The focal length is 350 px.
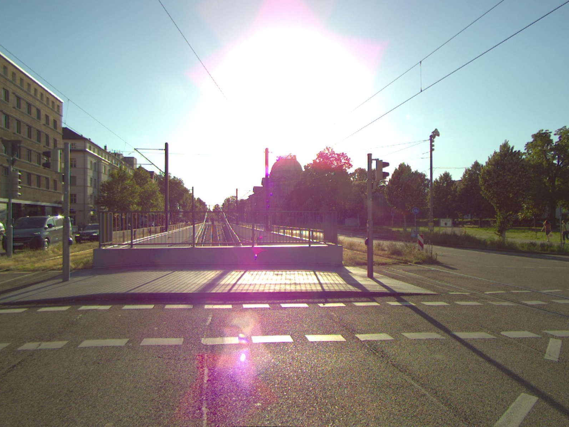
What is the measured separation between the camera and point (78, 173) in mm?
67182

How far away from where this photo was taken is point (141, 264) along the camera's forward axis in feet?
32.7

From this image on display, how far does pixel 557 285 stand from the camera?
28.6ft

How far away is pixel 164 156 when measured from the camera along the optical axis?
2671 centimetres

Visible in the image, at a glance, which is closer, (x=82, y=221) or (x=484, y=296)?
(x=484, y=296)

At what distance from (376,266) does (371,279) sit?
3.12 metres

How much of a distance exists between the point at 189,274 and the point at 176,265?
5.30ft

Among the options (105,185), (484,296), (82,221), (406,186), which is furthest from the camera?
(105,185)

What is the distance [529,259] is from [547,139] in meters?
59.0

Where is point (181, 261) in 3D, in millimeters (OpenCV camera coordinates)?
(-3317, 1484, 11088)

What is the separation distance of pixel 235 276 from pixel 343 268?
3750 mm

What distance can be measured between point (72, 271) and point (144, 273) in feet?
8.54

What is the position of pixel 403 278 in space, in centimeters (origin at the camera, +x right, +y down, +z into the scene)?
(312, 165, 938)

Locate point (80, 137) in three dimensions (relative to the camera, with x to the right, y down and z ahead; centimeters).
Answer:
(-4061, -1453, 6749)

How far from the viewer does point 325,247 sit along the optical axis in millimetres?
12273

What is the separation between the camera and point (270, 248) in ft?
38.9

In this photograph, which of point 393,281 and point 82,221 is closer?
point 393,281

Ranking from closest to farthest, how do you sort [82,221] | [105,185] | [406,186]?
1. [406,186]
2. [82,221]
3. [105,185]

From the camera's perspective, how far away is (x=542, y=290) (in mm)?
8214

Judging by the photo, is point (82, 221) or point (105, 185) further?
point (105, 185)

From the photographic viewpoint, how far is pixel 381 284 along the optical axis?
811cm

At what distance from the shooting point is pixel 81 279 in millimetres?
7815

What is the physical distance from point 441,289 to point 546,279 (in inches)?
152
